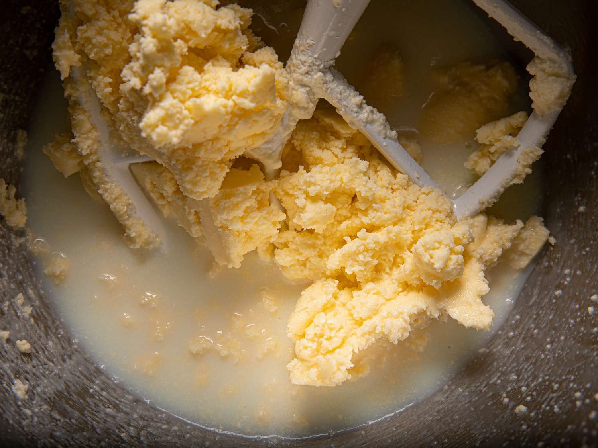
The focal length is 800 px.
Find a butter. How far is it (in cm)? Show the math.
Position in the image: (372, 253)
Endpoints: (301, 124), (416, 327)
Size in the image = √((416 − 301)² + (327 − 124)²) = 233 px
Real size ≈ 7.0 cm
Depth = focal length × real size ÷ size in the image = 800 × 7.0 ÷ 233 = 24.0 cm
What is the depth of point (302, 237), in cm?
24.6
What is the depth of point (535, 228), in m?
0.253
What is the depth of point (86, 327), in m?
0.262
